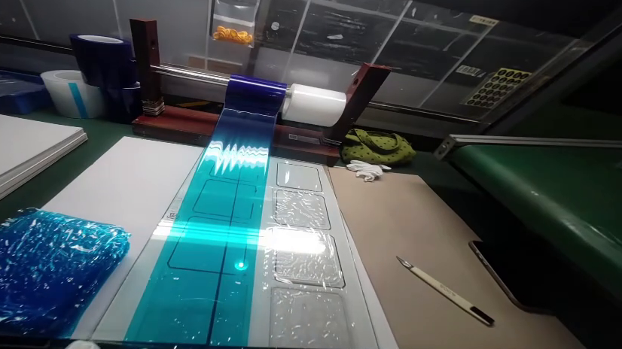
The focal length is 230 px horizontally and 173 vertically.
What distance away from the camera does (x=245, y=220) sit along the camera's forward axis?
1.461ft

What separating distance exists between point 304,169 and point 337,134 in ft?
0.516

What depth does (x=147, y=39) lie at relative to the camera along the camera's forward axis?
0.395 m

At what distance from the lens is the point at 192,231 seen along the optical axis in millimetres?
380

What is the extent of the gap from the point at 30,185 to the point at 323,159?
613 mm

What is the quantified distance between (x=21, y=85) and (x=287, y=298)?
88.6cm

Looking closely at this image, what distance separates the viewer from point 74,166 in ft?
1.285

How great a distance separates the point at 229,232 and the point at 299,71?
610 mm

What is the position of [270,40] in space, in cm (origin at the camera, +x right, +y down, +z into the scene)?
(-10.0, -44.9, 54.7)

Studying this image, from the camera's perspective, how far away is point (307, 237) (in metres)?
0.461

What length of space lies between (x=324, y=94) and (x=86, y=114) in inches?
25.30

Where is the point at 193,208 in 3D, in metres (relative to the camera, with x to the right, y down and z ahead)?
(-0.224, 0.088, 0.420)

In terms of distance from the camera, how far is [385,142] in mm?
818

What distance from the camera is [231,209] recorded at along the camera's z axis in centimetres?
45.1

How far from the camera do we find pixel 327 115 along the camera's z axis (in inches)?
22.92

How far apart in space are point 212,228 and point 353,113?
0.477 m

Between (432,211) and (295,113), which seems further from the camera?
(432,211)

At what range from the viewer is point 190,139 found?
55.7 centimetres

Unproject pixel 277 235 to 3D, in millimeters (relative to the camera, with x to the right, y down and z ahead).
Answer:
(-63, 149, 440)
